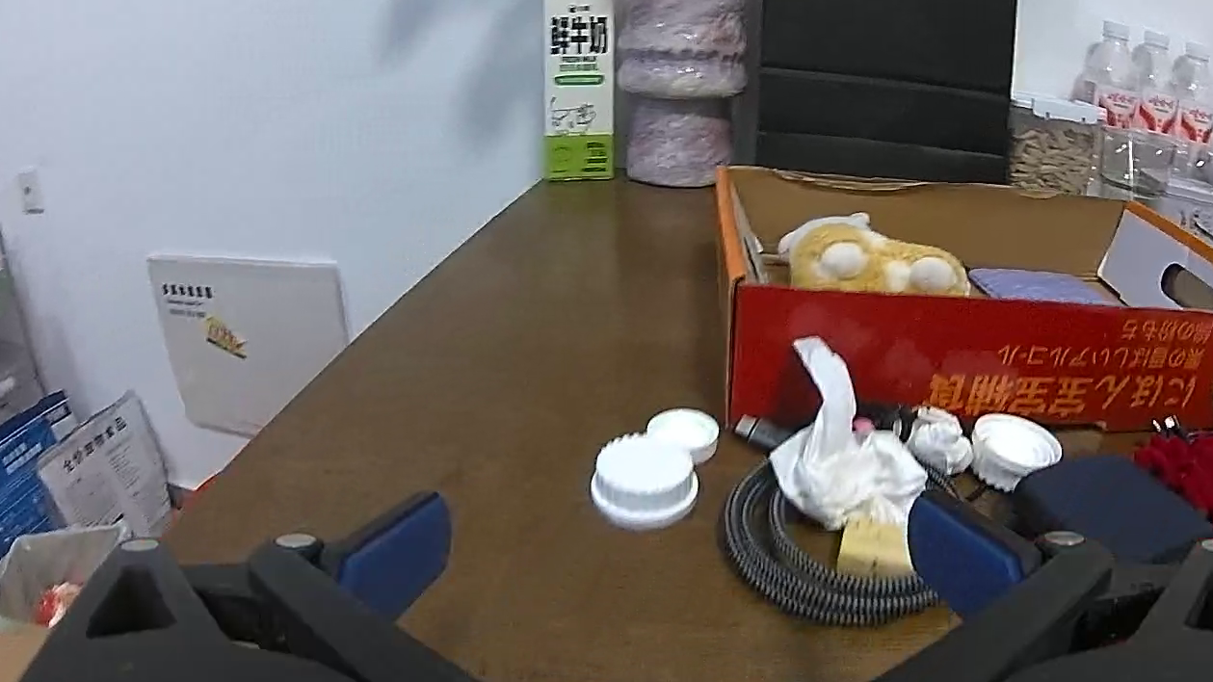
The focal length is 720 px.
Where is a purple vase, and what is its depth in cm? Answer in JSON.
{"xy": [683, 2], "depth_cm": 64.2}
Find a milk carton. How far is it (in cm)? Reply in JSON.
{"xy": [581, 11], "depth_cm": 68.1}
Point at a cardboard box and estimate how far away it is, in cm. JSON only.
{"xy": [1144, 358], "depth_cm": 28.9}
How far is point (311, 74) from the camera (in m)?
0.84
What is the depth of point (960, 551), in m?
0.12
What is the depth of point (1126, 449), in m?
0.30
